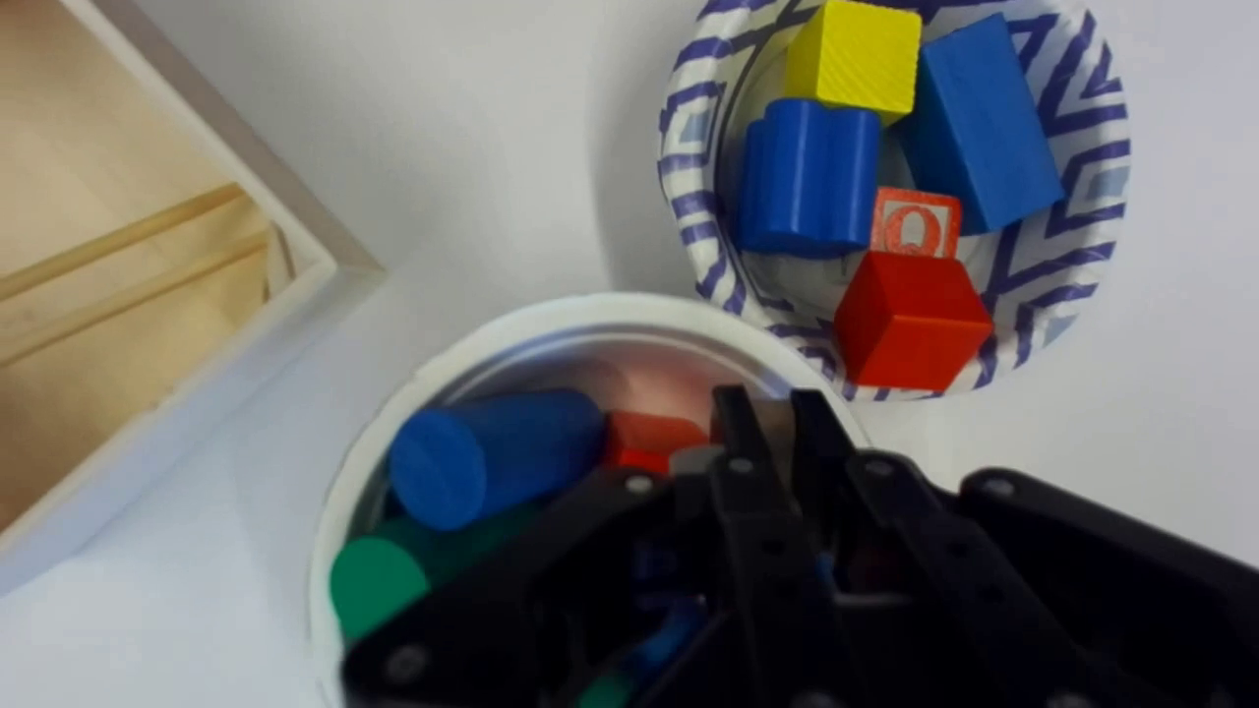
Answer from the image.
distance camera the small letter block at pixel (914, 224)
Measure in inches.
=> Depth: 8.8 inches.
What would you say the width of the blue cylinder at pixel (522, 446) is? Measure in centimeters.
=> About 2.7 centimeters across.
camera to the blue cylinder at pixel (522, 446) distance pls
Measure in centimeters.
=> Its depth is about 16.9 centimeters.
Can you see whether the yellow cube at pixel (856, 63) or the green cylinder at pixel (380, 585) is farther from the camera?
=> The yellow cube, I'd say.
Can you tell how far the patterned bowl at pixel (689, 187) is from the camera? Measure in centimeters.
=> Close to 20.6 centimeters.
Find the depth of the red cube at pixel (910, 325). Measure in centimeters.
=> Looks like 19.6 centimeters.
